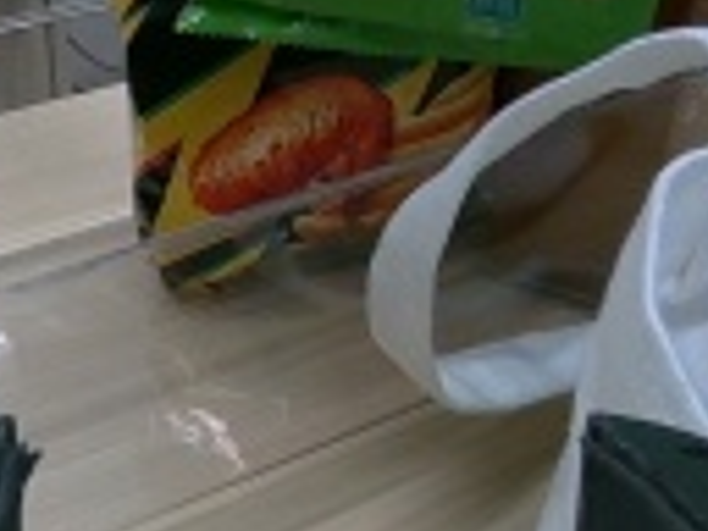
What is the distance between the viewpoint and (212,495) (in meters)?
0.30

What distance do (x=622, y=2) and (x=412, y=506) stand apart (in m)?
0.14

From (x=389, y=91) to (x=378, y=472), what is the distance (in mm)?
104

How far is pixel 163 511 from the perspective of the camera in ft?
0.97

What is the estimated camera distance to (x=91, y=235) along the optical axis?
0.42 m

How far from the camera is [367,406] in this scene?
33.9 cm

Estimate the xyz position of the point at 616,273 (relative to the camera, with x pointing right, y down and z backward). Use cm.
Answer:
(3.4, 0.2, -16.3)

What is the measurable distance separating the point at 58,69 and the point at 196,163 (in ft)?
0.25

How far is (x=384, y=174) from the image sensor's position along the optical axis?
330 mm

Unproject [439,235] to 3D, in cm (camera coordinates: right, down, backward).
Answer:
(1.5, -0.5, -23.4)

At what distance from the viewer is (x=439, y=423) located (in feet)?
1.10

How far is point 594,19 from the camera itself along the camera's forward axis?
1.090ft

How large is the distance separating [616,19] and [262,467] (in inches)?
5.84

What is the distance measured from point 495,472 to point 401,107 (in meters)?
0.10

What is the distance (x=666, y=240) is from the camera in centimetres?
19.0

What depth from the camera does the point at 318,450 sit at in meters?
0.32

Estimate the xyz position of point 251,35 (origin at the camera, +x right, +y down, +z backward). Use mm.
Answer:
(-28, -60, -325)
